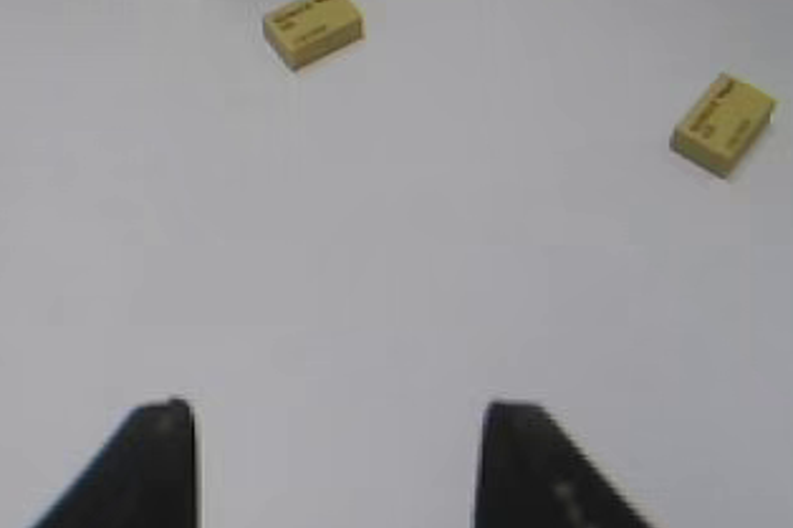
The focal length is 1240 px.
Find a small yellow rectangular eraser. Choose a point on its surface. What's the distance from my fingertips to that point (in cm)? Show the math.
Where the fingertips would meet: at (330, 492), depth ≈ 12.0 cm
Small yellow rectangular eraser: at (319, 21), depth ≈ 45.0 cm
Forward = object depth - fingertip depth = 45.0 - 12.0 = 33.0 cm
Right of the fingertips ≈ 0.2 cm
Down from the fingertips ≈ -8.4 cm
Distance = sqrt(forward^2 + right^2 + down^2) = sqrt(33.0^2 + 0.2^2 + (-8.4)^2) = 34.1 cm
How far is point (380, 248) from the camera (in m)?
0.40
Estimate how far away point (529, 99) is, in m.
0.44
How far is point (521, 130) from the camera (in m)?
0.43
